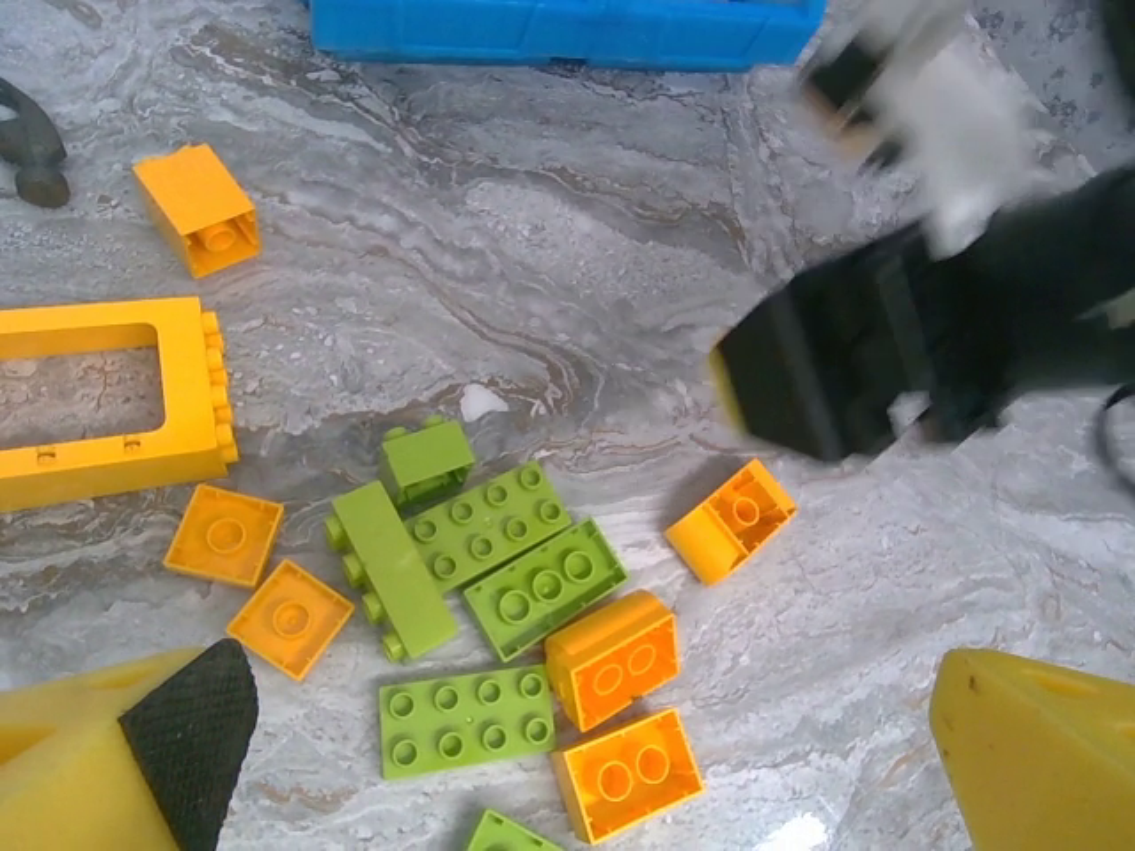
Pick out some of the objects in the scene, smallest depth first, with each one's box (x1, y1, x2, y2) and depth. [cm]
1. orange toy brick: [0, 296, 239, 512], 24.4 cm
2. green toy brick: [326, 482, 458, 661], 24.8 cm
3. orange toy brick: [227, 560, 355, 681], 25.1 cm
4. green toy brick: [380, 665, 555, 778], 25.3 cm
5. orange toy brick: [163, 484, 284, 589], 25.3 cm
6. orange toy brick: [553, 709, 704, 844], 25.4 cm
7. orange toy brick: [546, 590, 681, 732], 26.3 cm
8. green toy brick: [383, 417, 475, 509], 26.9 cm
9. green toy brick: [465, 519, 628, 661], 28.0 cm
10. green toy brick: [406, 463, 571, 592], 28.0 cm
11. orange toy brick: [133, 145, 261, 278], 28.2 cm
12. orange toy brick: [665, 459, 796, 585], 31.9 cm
13. blue plastic box: [309, 0, 826, 73], 41.2 cm

